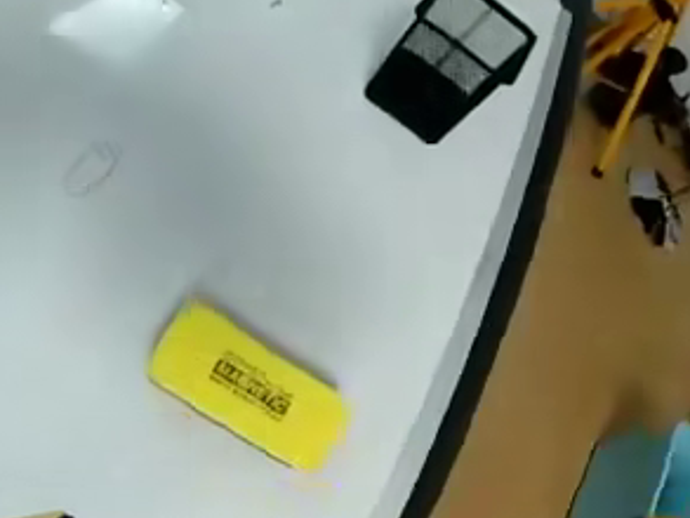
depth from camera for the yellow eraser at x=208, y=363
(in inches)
approximately 9.9 inches
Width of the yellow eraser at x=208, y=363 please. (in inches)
approximately 1.9 inches
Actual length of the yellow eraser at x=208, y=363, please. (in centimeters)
approximately 11.0 centimeters
